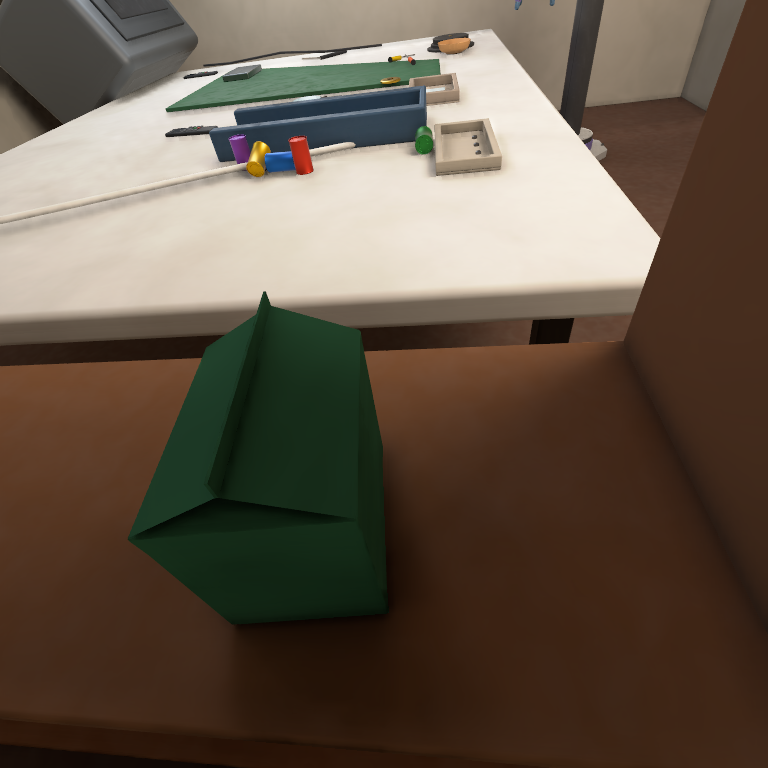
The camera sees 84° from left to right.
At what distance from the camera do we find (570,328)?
2.917ft

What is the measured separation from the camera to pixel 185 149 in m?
1.626

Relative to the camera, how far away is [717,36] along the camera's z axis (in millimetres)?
3186

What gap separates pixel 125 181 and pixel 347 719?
167.3 cm

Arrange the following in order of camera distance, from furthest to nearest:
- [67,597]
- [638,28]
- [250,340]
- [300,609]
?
[638,28]
[67,597]
[300,609]
[250,340]

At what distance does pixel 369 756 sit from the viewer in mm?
759

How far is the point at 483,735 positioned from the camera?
0.303 metres

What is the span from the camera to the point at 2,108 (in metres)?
2.723

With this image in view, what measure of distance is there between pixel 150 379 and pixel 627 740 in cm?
66.2

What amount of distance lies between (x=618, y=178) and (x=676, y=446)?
9.397 ft

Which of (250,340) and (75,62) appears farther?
(75,62)

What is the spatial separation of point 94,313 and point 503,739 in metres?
0.945

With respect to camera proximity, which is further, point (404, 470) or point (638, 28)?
point (638, 28)

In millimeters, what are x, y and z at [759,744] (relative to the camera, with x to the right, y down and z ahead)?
(250, 240, 283)

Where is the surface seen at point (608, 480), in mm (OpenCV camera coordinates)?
(227, 97, 430)

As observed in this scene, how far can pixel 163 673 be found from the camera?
35.4 cm

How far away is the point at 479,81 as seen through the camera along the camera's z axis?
6.075 feet

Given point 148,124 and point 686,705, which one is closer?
point 686,705

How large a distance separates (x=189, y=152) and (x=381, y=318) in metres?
1.301

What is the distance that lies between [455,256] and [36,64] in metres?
3.217

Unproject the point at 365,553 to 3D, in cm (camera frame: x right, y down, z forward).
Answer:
(-1.2, 11.1, 27.9)

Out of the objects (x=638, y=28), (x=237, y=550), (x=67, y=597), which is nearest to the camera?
(x=237, y=550)

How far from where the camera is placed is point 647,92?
144.72 inches
